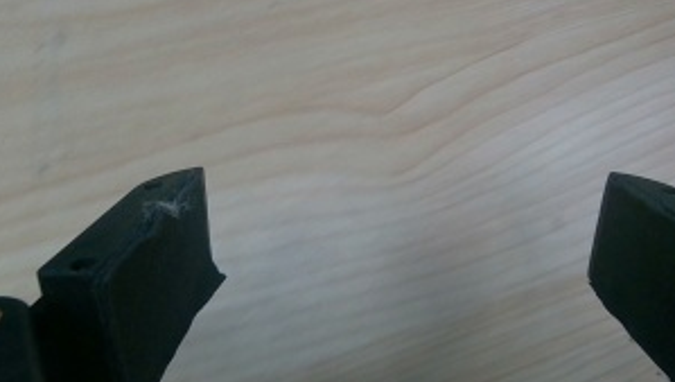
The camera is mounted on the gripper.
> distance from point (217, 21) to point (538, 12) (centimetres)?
12.9
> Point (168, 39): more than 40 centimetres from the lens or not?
No
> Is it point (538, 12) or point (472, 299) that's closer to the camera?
point (472, 299)
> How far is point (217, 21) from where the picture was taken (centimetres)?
20.2
